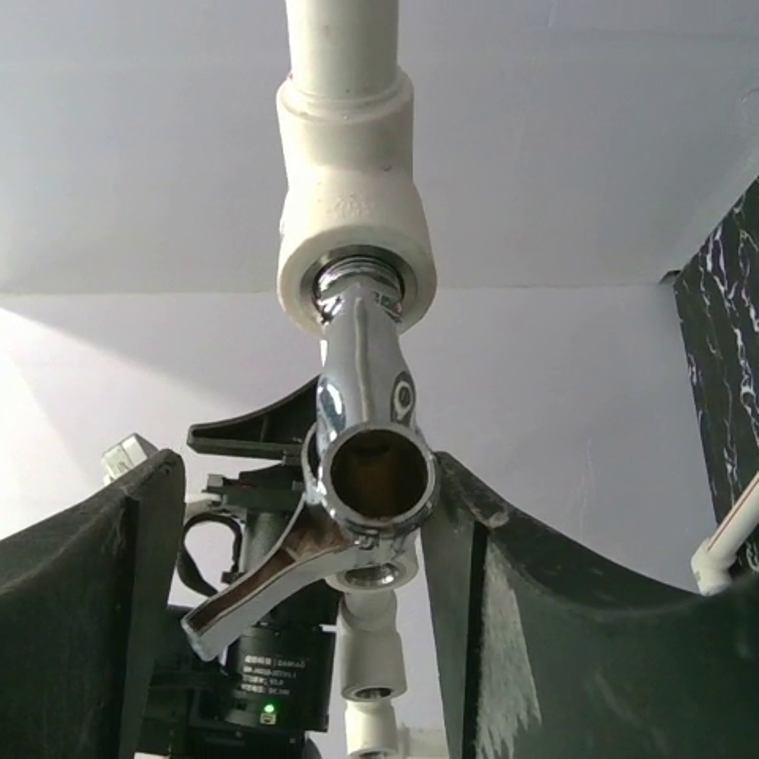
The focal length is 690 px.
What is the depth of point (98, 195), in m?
0.768
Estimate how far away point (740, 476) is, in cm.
69.7
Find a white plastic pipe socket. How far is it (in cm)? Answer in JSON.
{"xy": [354, 214], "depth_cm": 15.1}
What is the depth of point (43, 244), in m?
0.867
